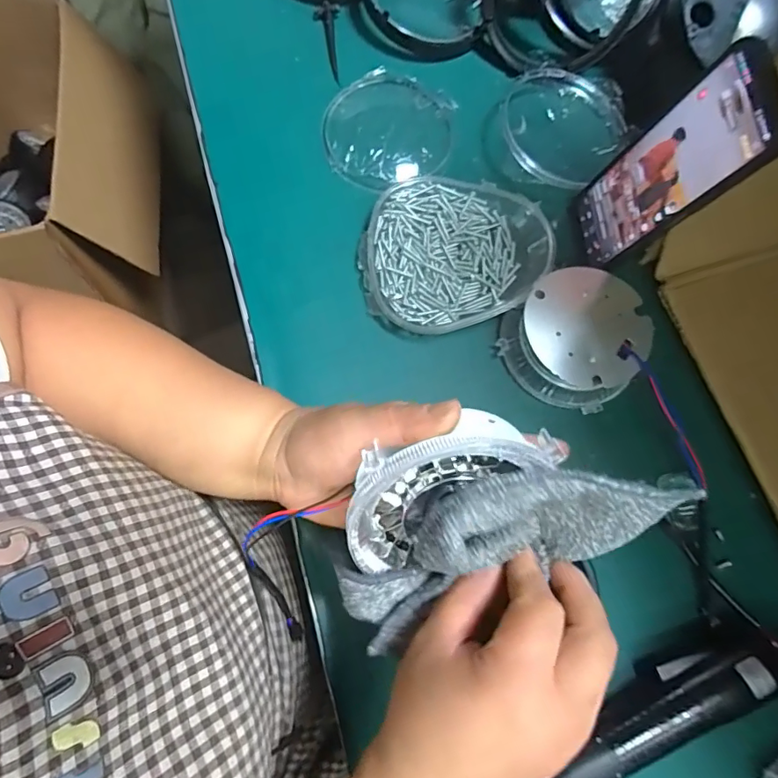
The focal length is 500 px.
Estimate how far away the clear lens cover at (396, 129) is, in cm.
46.5
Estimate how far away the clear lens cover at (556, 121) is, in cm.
46.2
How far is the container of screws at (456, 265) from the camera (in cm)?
41.4
